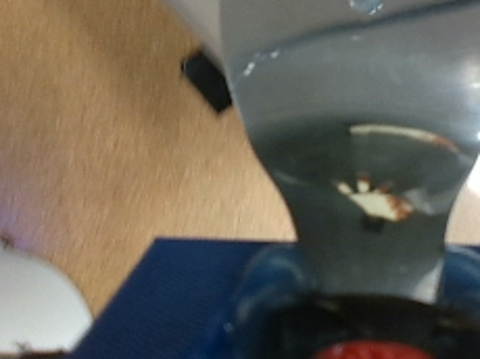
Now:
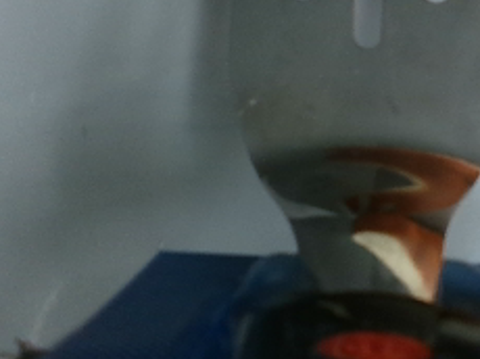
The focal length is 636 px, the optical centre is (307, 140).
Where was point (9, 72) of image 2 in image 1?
out of view
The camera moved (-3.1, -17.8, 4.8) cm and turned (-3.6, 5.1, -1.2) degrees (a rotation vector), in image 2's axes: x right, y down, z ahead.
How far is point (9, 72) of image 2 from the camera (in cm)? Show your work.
Match in image 1: out of view, so can't triangulate
Estimated depth ≈ 13.9 cm
